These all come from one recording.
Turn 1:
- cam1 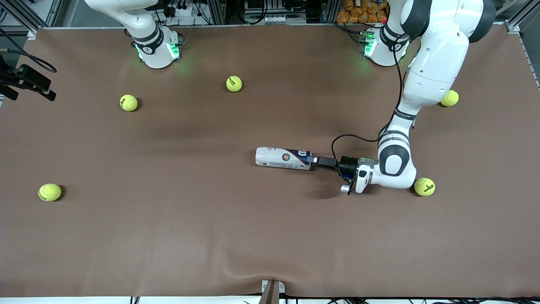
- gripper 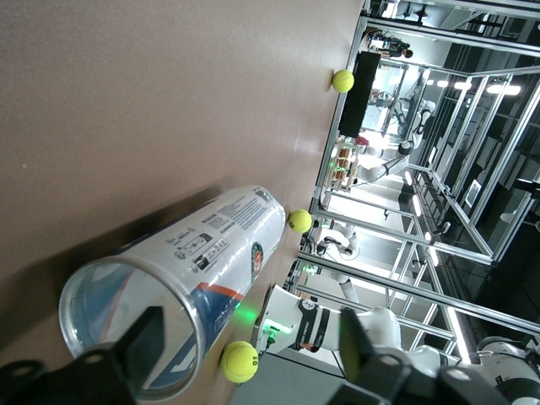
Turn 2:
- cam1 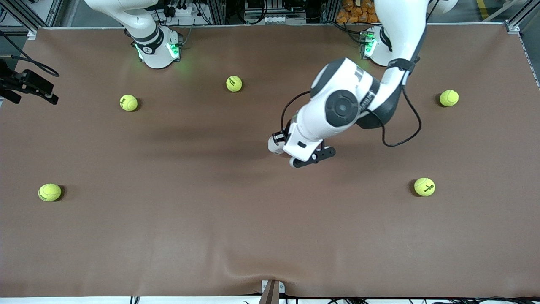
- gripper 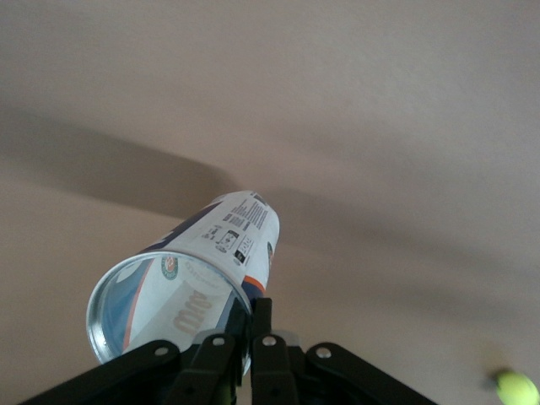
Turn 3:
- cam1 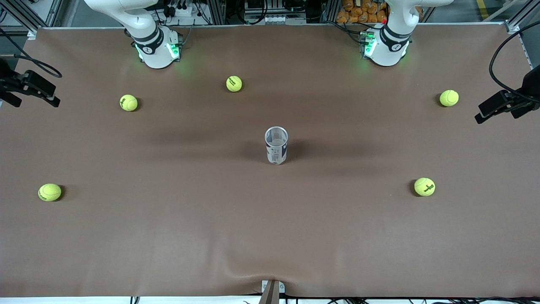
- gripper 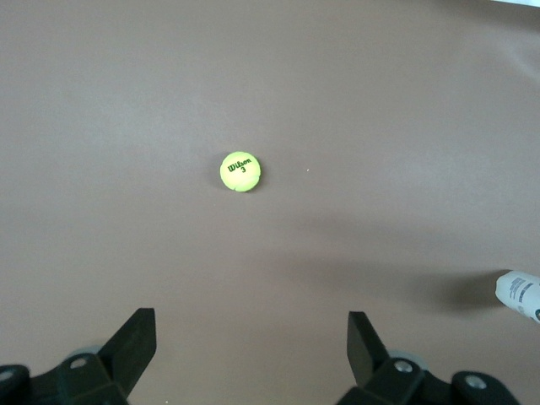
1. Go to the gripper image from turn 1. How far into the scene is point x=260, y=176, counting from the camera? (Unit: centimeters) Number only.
47.8
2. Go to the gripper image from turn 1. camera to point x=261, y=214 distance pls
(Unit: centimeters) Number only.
27.0
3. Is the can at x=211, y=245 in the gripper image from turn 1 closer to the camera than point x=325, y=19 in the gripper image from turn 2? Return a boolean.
True
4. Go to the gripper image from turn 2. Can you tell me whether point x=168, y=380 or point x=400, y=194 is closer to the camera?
point x=168, y=380
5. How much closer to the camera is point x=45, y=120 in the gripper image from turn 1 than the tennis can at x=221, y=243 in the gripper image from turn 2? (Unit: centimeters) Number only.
4.6
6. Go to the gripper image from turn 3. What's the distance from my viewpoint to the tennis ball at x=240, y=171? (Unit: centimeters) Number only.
54.2
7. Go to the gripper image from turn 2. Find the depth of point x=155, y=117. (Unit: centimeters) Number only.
34.9
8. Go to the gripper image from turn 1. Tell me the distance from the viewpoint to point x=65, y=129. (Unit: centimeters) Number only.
13.4
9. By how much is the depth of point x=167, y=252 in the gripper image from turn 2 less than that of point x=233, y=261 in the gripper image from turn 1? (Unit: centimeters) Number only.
4.1
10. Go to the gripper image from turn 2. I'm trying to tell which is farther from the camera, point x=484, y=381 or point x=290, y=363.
point x=484, y=381
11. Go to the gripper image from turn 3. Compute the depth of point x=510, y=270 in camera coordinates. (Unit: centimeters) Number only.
63.9
